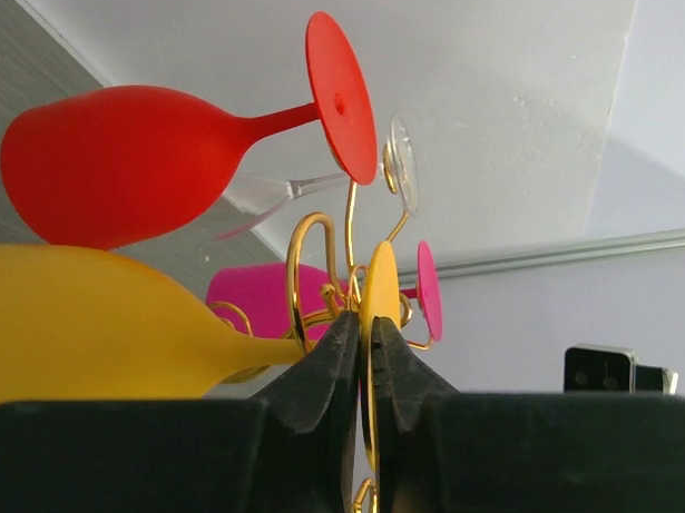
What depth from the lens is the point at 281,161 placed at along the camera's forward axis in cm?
71.8

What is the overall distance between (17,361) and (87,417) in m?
0.141

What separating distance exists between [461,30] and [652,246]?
0.635 m

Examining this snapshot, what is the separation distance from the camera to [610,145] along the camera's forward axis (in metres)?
0.675

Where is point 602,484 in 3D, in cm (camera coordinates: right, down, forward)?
(1.7, 1.5, 2.9)

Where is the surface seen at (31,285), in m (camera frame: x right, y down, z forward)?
(-0.099, 0.009, 0.158)

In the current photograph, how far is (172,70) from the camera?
0.570m

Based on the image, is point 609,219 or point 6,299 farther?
point 609,219

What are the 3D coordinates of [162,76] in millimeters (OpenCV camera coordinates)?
(-210, -212, 577)

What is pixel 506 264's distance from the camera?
97.0 centimetres

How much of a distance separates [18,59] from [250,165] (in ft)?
1.034

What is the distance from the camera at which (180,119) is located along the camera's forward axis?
8.97 inches

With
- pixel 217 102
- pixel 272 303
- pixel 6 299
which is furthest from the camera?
pixel 217 102

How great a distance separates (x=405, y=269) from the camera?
1.040 meters

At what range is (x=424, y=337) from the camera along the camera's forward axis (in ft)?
3.226

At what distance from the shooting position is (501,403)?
33mm

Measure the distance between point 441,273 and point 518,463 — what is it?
100.0 centimetres

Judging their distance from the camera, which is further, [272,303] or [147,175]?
[272,303]

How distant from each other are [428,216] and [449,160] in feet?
0.505

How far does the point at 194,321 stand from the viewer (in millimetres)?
160

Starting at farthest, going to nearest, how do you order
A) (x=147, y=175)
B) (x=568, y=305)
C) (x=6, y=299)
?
(x=568, y=305), (x=147, y=175), (x=6, y=299)

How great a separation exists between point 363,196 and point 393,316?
657 mm

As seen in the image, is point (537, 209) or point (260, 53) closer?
point (260, 53)
